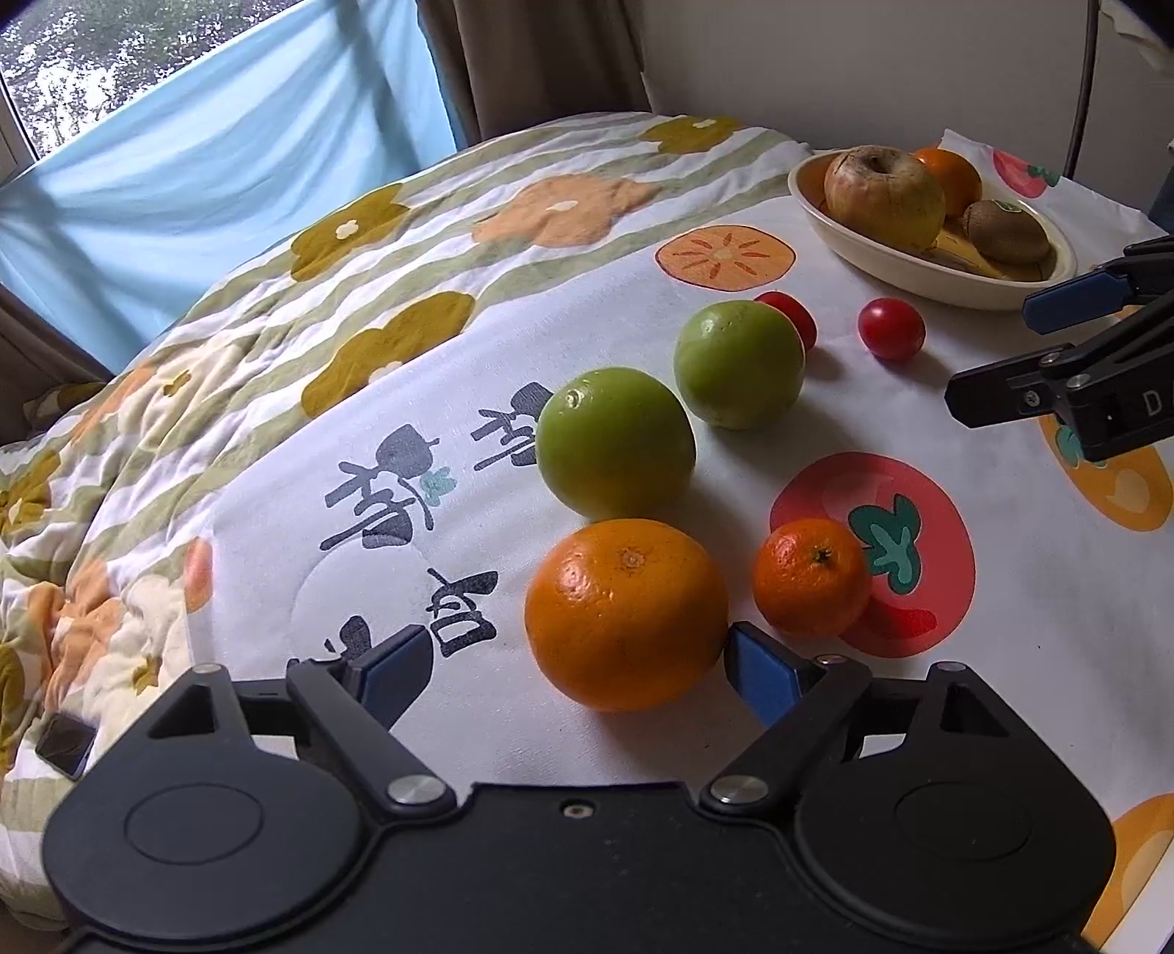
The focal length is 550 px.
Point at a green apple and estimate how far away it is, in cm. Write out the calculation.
Location: (614, 444)
Opposite edges: (535, 450), (693, 436)
Size in pixels = √((693 - 535)² + (450 - 436)²) = 159 px
Physical size ≈ 5.5 cm
Depth = focal length × physical size / size in pixels = 550 × 5.5 / 159 = 19.0 cm
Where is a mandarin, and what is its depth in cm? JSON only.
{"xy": [811, 577], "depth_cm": 15.0}
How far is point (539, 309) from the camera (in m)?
0.306
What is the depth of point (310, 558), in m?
0.230
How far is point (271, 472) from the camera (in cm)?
27.3
